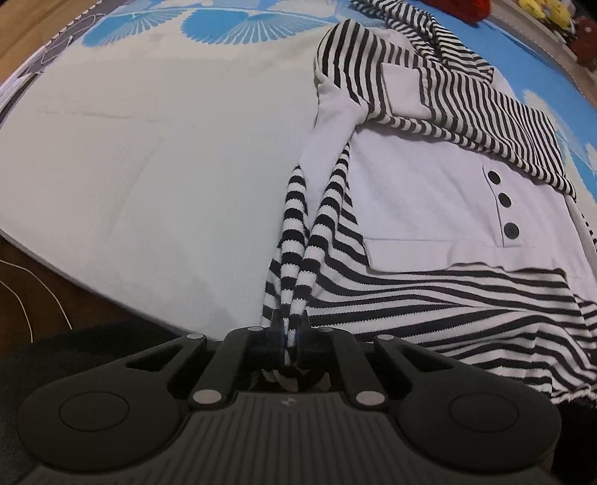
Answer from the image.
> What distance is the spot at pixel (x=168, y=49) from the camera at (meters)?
0.342 m.
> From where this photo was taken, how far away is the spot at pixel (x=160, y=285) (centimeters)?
22.6 cm.
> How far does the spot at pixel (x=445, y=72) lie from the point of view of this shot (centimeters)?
31.3 cm.
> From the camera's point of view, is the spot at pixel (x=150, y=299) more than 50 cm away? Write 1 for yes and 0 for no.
0
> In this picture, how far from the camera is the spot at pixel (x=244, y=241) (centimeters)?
24.5 cm.
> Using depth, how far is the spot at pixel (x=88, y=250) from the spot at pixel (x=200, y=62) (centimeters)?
30.7 cm.
